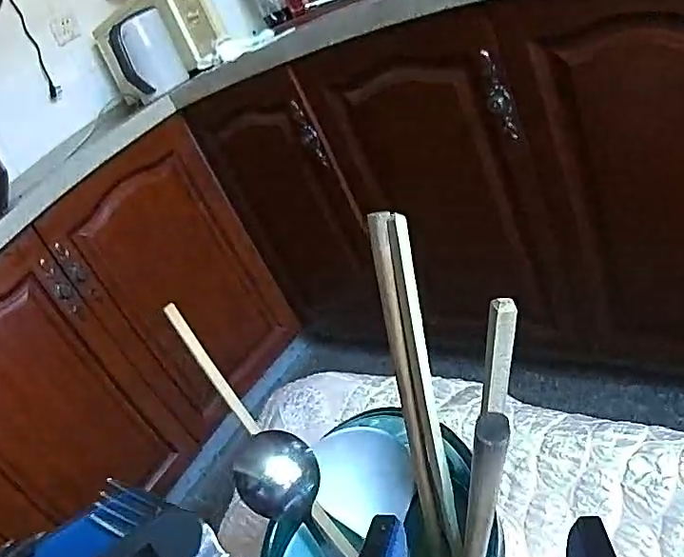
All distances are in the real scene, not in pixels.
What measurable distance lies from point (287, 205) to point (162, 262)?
307 millimetres

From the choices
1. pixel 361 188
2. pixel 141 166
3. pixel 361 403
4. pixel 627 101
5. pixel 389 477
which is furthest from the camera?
pixel 141 166

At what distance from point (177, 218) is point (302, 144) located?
14.26 inches

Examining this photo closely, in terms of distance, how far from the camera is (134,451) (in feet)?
4.05

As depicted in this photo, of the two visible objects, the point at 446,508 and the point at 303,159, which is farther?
the point at 303,159

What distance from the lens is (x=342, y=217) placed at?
119.9cm

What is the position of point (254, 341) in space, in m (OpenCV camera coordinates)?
(-0.224, 0.153, 1.481)

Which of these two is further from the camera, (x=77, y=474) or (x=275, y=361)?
(x=275, y=361)

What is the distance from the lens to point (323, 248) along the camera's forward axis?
1307mm

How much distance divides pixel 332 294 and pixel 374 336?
5.71 inches

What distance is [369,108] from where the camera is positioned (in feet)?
3.22

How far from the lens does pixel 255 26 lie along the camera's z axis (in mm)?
1383

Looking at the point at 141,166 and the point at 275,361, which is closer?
the point at 141,166

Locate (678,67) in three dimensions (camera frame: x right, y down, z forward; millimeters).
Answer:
(399, -287, 621)

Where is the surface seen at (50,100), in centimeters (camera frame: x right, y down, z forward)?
(-88.4, -55.4, 155.2)

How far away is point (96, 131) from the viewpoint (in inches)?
55.93

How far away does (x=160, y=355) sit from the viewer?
4.222 ft

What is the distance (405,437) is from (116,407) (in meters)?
1.10

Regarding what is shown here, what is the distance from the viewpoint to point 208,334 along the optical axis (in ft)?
4.53

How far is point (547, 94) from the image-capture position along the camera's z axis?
76.9 cm

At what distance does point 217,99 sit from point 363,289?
536 millimetres

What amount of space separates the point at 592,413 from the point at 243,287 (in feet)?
2.85

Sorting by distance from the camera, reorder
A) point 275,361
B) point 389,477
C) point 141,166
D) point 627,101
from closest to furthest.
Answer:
point 389,477 < point 627,101 < point 141,166 < point 275,361
